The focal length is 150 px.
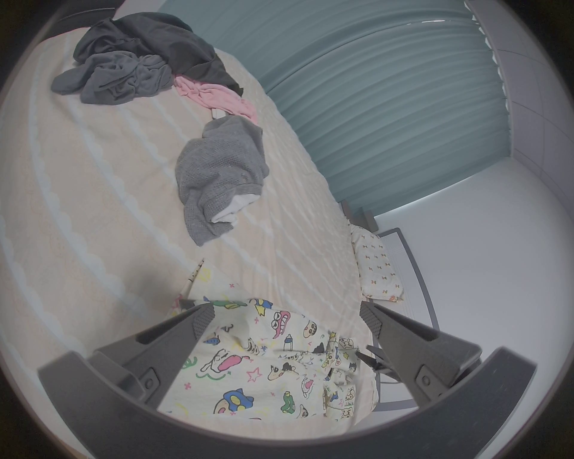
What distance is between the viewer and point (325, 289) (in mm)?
475

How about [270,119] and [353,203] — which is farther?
[353,203]

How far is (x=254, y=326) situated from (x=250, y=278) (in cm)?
8.3

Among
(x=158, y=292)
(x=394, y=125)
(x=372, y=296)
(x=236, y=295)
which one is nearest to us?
(x=158, y=292)

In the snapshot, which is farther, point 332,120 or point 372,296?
point 332,120

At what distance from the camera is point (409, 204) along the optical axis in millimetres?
1473

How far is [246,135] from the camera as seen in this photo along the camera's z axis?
0.891ft

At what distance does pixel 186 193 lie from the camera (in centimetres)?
18.6

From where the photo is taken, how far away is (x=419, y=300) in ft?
2.72

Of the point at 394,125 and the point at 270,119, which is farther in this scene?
the point at 394,125

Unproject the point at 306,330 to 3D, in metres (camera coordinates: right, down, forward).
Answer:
(0.044, 0.215, 0.293)

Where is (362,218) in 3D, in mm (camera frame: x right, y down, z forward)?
(857, -126, 1625)

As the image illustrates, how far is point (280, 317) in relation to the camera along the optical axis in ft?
0.73

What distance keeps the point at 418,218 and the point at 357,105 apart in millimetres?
1220

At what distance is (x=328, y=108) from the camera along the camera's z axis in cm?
106.2

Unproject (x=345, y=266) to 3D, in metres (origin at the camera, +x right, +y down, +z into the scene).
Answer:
(0.318, 0.197, 0.785)

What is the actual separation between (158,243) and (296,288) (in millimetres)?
285

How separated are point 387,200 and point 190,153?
6.282 ft

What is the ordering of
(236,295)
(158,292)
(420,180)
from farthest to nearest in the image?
(420,180)
(236,295)
(158,292)

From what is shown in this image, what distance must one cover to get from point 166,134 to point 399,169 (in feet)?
5.85

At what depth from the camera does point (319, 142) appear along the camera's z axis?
1.28m

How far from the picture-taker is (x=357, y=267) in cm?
102.5

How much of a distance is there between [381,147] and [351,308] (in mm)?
1386
